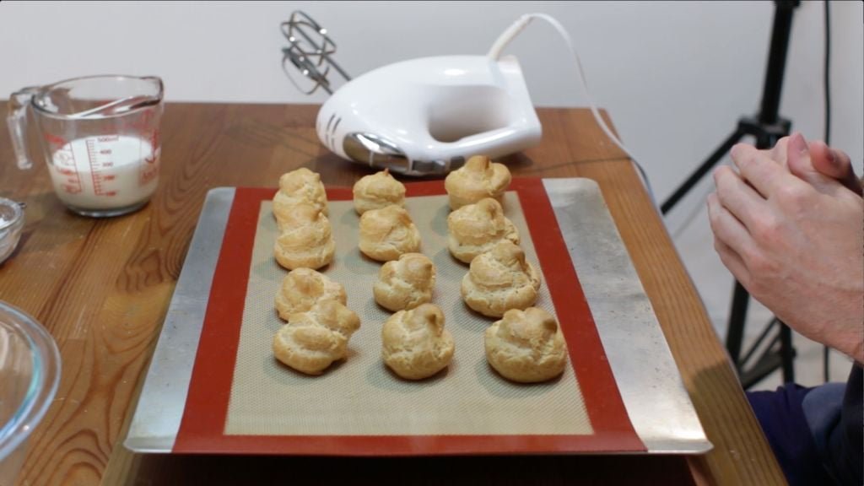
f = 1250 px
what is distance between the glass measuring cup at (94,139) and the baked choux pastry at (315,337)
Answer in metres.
0.331 metres
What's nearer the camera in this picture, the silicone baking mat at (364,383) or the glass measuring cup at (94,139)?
the silicone baking mat
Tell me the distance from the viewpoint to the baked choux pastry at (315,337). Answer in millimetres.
871 millimetres
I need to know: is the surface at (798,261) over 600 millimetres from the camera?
yes
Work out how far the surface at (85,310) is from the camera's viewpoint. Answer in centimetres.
96.3 centimetres
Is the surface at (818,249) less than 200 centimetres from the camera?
yes
